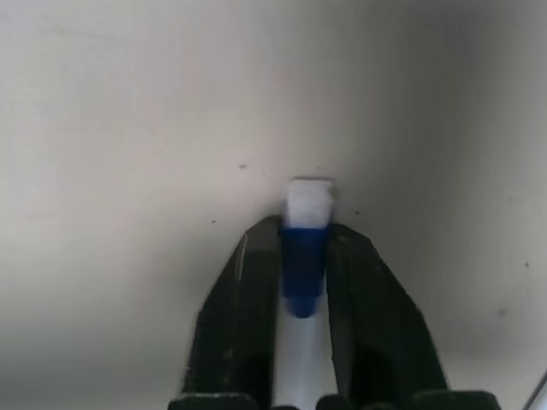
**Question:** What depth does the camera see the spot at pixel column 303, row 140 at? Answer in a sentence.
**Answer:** The image puts the spot at pixel column 303, row 140 at a depth of 10.9 cm.

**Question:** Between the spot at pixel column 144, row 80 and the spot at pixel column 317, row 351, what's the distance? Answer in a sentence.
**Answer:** The real-world distance between the spot at pixel column 144, row 80 and the spot at pixel column 317, row 351 is approximately 9.6 cm.

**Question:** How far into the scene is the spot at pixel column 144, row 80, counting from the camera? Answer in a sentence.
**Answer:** The depth of the spot at pixel column 144, row 80 is 10.2 cm.

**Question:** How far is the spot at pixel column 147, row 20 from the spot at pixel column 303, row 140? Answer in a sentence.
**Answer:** Measured in 3D, the distance from the spot at pixel column 147, row 20 to the spot at pixel column 303, row 140 is 4.4 cm.

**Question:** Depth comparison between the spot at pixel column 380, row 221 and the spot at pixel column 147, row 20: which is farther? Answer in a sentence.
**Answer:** Comparing the spot at pixel column 147, row 20 and the spot at pixel column 380, row 221, the more distant object is the spot at pixel column 380, row 221.

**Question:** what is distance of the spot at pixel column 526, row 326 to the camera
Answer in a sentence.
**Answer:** The spot at pixel column 526, row 326 sits 13.9 cm from the camera.

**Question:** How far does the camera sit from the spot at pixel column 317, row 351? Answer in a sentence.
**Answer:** The image puts the spot at pixel column 317, row 351 at a depth of 14.5 cm.

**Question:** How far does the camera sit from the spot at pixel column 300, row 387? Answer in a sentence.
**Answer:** From the lens, the spot at pixel column 300, row 387 is about 15.1 cm away.

